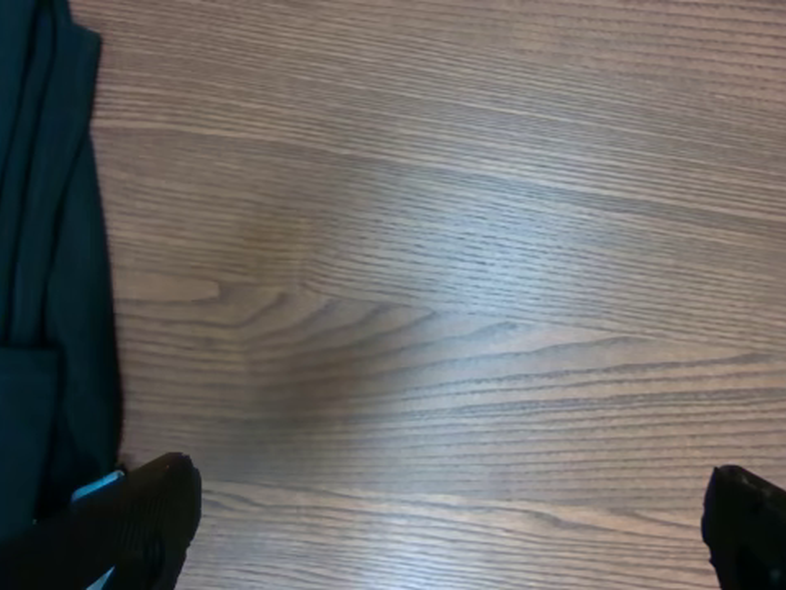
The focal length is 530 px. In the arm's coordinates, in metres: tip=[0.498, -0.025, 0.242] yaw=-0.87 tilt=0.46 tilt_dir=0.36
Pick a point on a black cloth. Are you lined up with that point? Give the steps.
Black cloth: at (25, 410)
Where the gripper would land: (390, 339)
Offset right in the picture ~ -0.194 m
Offset up in the picture ~ -0.035 m
Picture right, in the arm's axes = (cos(yaw), sin(yaw)) = (cos(-0.87), sin(-0.87)) = (0.645, -0.764)
Picture up, in the arm's axes = (-sin(yaw), cos(yaw)) = (0.764, 0.645)
Move = offset right * picture right + offset up * picture up = -0.194 * (0.645, -0.764) + (-0.035) * (0.764, 0.645) = (-0.152, 0.126) m
Target = tip + move = (0.498, -0.025) + (-0.152, 0.126) = (0.346, 0.101) m
Length of the move = sqrt((-0.152)**2 + 0.126**2) = 0.197 m
Lined up (within 0.02 m)? 0.197 >= 0.02, so no
